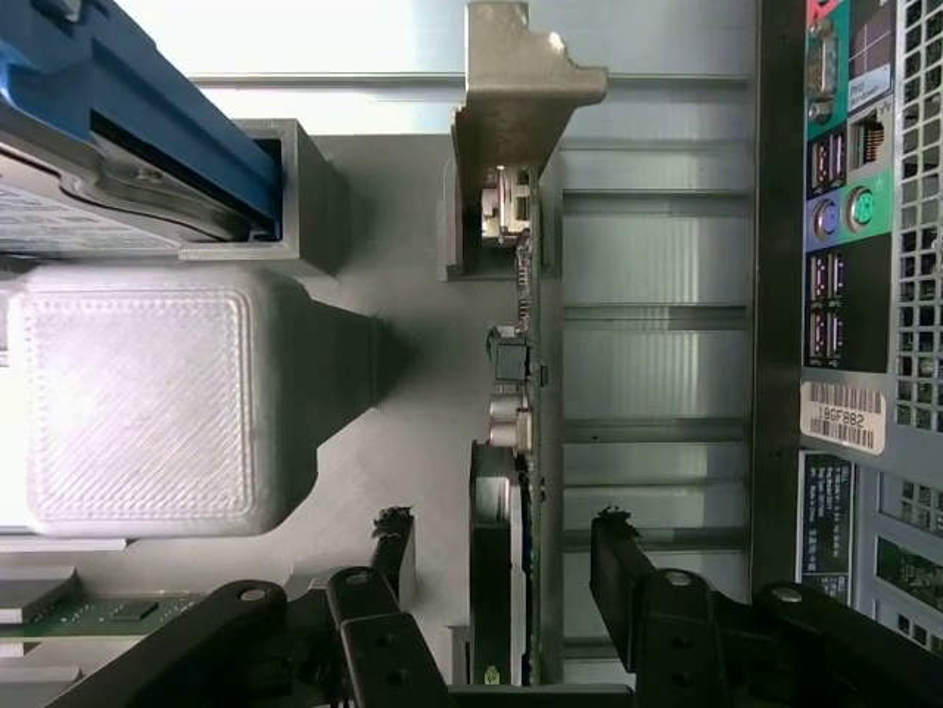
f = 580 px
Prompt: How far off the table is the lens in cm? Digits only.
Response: 19.9

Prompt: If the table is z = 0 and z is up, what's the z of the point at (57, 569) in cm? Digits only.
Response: 0.0

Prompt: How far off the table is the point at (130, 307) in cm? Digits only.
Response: 14.1

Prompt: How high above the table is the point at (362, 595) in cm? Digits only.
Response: 10.3

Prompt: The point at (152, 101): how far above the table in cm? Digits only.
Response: 9.9

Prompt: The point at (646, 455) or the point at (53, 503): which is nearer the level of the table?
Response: point at (646, 455)

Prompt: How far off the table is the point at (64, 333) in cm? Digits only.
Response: 14.0

